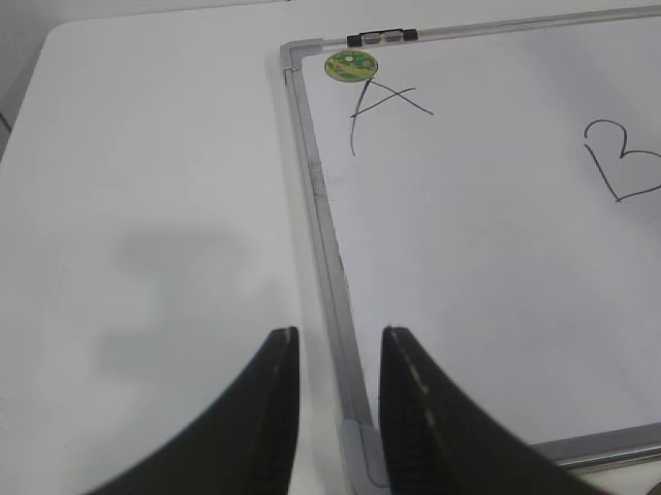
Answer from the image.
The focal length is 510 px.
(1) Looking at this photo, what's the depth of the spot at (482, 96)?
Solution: ~512 mm
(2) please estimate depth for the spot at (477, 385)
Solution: ~328 mm
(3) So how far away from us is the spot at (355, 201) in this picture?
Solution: ~427 mm
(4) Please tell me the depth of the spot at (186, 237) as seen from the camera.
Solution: ~409 mm
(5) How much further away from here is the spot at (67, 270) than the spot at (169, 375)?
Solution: ~53 mm
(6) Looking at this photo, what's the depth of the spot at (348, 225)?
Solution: ~411 mm
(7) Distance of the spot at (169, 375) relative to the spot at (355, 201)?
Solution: ~197 mm
